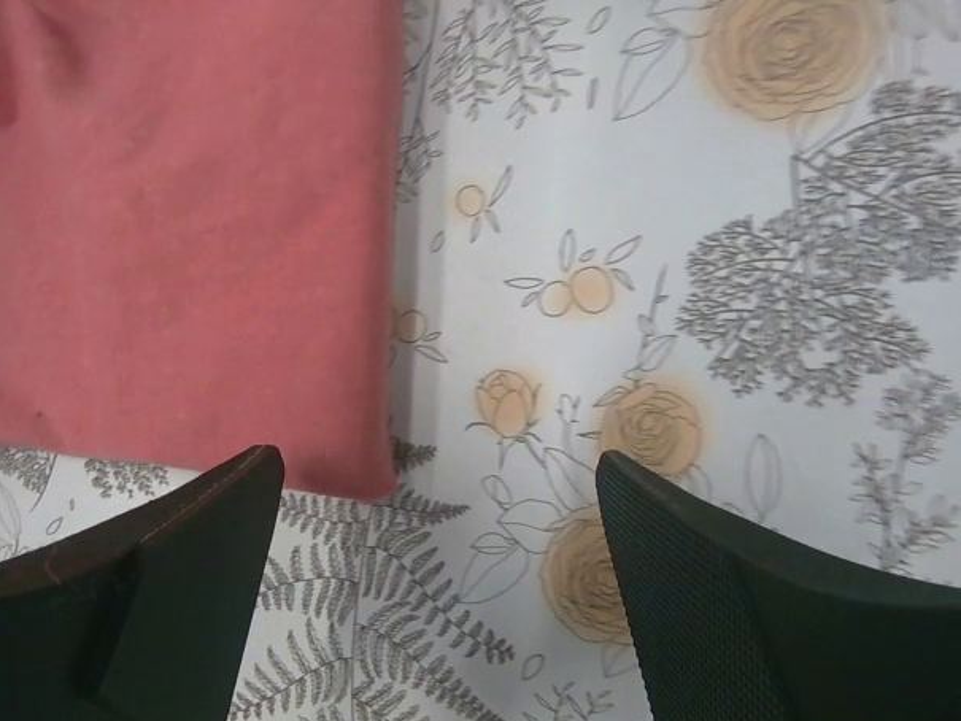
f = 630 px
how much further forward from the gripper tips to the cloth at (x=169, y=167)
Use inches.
~3.1in
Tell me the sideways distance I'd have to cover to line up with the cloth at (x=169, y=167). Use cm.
7.7cm left
